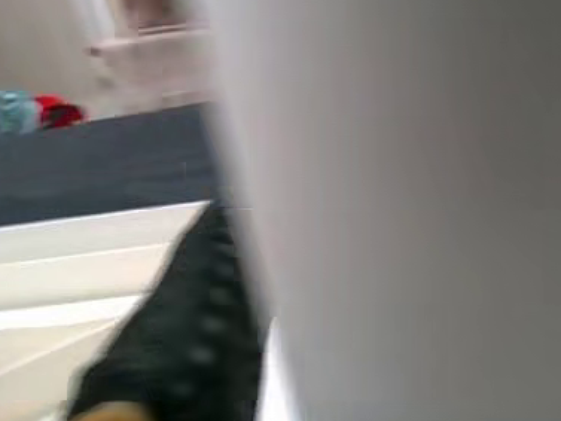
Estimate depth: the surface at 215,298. Close to 7.2 centimeters.
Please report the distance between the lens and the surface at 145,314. 7.3 centimeters from the camera.
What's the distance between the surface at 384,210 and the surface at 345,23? It's about 1.7 centimeters.
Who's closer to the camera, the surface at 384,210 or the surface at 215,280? The nearer one is the surface at 384,210.
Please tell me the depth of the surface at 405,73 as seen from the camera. Close to 4.6 centimeters.
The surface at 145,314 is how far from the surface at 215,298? Around 0.8 centimeters, point to point.
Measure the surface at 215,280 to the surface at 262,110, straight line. It's about 2.6 centimeters.
